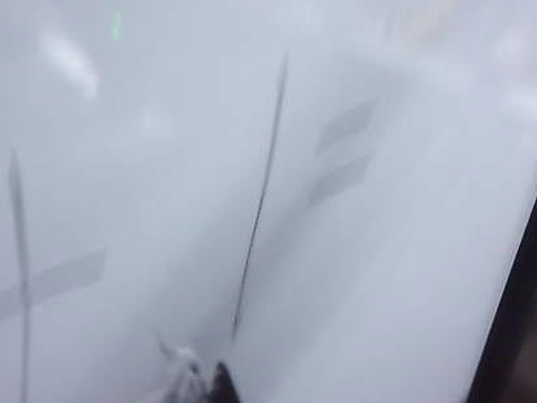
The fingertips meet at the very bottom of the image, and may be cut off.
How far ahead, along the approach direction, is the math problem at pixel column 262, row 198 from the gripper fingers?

145 mm

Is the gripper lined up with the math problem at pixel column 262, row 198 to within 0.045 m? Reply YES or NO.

NO

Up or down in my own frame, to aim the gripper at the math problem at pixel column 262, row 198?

down

